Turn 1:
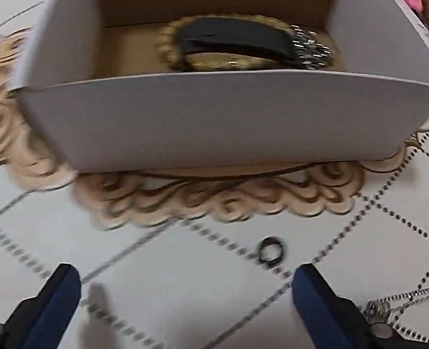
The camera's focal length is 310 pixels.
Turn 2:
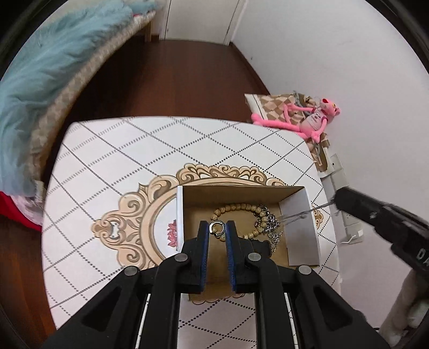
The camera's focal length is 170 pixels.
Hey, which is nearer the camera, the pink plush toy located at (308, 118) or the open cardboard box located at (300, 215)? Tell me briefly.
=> It looks like the open cardboard box is nearer.
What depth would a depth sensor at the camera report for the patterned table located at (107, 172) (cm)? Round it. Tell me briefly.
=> The patterned table located at (107, 172) sits about 22cm away.
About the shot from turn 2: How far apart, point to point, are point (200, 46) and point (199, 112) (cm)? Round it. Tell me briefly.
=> I get 132cm.
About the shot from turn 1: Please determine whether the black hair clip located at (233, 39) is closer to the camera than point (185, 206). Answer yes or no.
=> yes
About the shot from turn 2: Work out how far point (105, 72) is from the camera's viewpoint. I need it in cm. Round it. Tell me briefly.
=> Depth: 94cm.
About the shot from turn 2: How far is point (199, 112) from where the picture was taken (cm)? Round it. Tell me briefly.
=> It's 95cm away.
